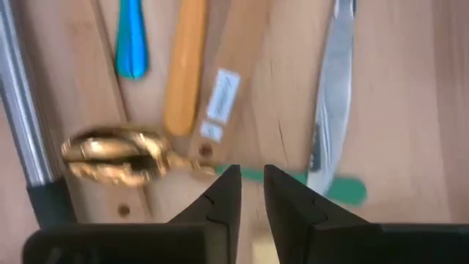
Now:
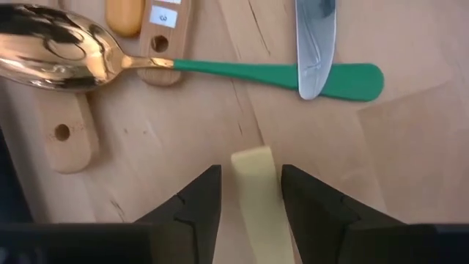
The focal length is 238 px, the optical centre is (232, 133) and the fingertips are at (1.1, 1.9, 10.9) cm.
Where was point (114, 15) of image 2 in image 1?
[171, 123]
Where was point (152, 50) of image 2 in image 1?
[198, 154]
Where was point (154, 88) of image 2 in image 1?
[198, 181]
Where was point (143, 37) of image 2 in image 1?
[192, 142]
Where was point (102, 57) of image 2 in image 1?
[157, 158]
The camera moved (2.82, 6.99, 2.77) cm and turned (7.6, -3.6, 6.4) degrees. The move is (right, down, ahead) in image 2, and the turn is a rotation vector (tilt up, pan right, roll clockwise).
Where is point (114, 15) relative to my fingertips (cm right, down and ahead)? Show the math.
In image 1: (171, 123)
Lens distortion: small
With the camera's turn undone = (171, 123) rotated by (-7.6, 3.6, -6.4) degrees = (187, 160)
Parallax in y = 160 - 15 = 145 px
Pixels from centre = 160 - 133 = 27 px
Depth = (focal length · move down - pixels from centre · move ahead) / parallax = (238 · 6.99 - 27 · 2.77) / 145 = (1663.62 - 74.79) / 145 = 1588.83 / 145 = 11.0 cm
Right of the camera = (x - centre x) · depth / focal length = (114 - 232) · 11.0 / 238 = -5.5 cm
Down from the camera = (y - centre y) · depth / focal length = (15 - 133) · 11.0 / 238 = -5.5 cm
From the fingertips = (right, down, depth) - fingertips = (-5.5, -5.5, 11.0) - (1.1, 1.9, 10.9) = (-6.6, -7.4, 0.1) cm
Between the fingers? no
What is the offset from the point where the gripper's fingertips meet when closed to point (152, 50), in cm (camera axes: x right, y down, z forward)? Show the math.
In image 1: (198, 154)
Lens distortion: small
With the camera's turn undone = (198, 154) rotated by (-7.6, 3.6, -6.4) degrees = (217, 189)
Parallax in y = 189 - 50 = 139 px
Pixels from centre = 189 - 133 = 56 px
Depth = (focal length · move down - pixels from centre · move ahead) / parallax = (238 · 6.99 - 56 · 2.77) / 139 = (1663.62 - 155.12) / 139 = 1508.5 / 139 = 10.9 cm
Right of the camera = (x - centre x) · depth / focal length = (152 - 232) · 10.9 / 238 = -3.7 cm
Down from the camera = (y - centre y) · depth / focal length = (50 - 133) · 10.9 / 238 = -3.8 cm
From the fingertips = (right, down, depth) - fingertips = (-3.7, -3.8, 10.9) - (1.1, 1.9, 10.9) = (-4.8, -5.7, 0.0) cm
Between the fingers? no
